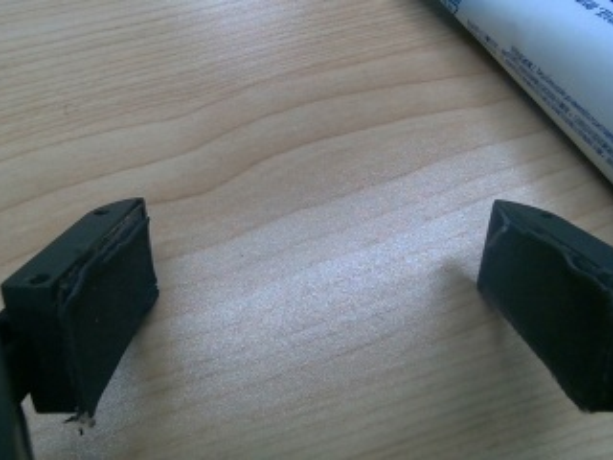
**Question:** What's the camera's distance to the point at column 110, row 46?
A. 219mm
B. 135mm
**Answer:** B

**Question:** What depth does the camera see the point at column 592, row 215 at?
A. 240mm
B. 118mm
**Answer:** B

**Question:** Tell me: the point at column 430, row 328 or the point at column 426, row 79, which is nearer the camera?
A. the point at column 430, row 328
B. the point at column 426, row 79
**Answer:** A

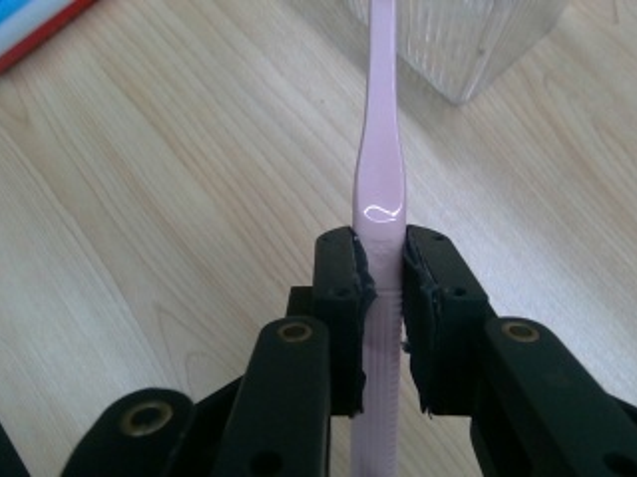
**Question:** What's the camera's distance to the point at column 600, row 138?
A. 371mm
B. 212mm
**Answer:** B

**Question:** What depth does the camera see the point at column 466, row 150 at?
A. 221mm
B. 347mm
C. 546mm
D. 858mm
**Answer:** A

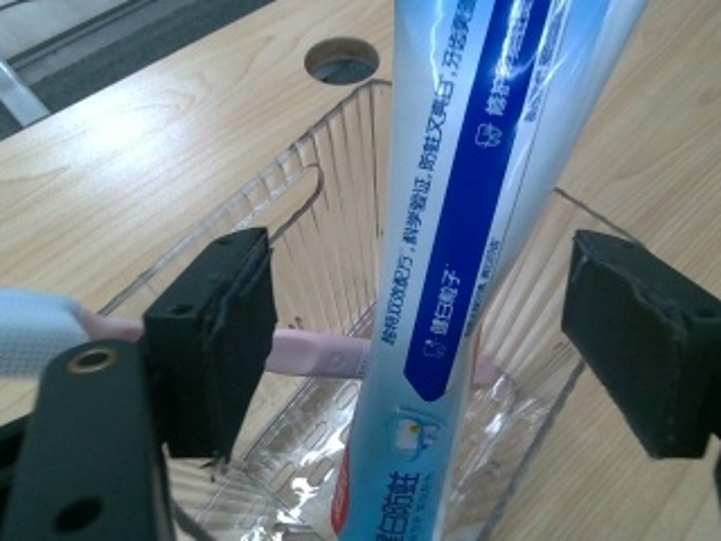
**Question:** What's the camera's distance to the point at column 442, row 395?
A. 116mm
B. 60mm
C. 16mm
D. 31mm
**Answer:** A

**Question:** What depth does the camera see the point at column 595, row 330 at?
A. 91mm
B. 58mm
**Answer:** A

